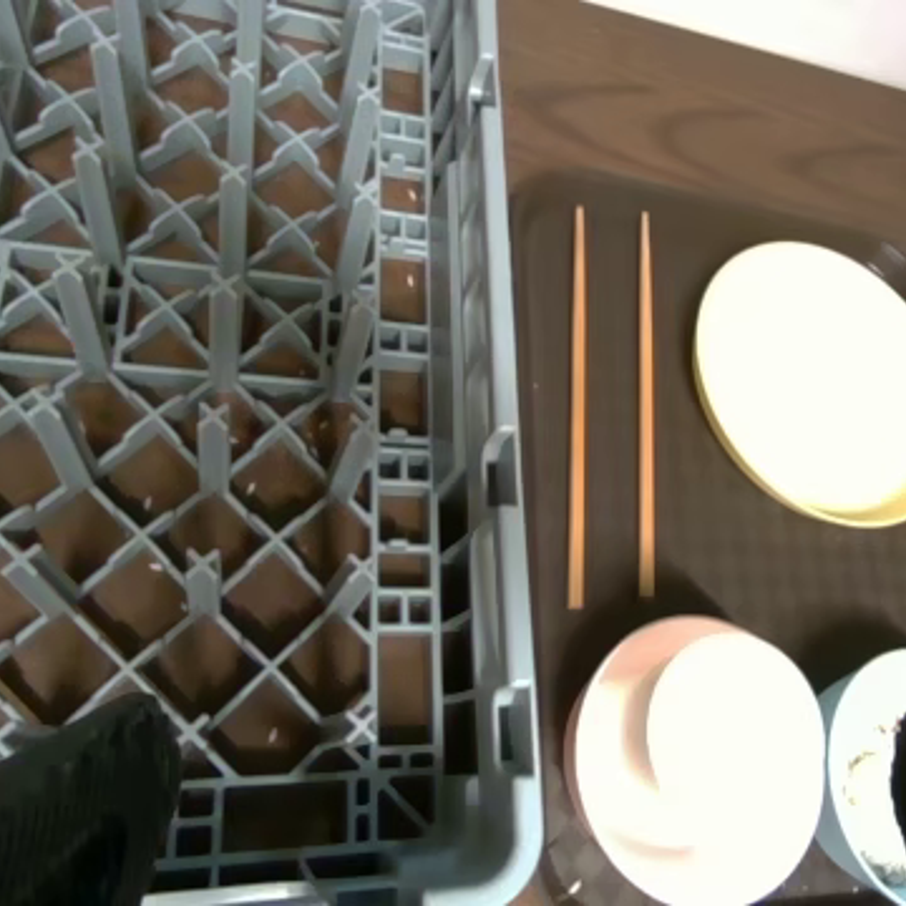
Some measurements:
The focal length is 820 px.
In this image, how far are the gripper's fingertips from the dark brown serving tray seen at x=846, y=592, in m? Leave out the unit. 0.409
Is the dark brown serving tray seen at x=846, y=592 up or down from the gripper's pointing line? down
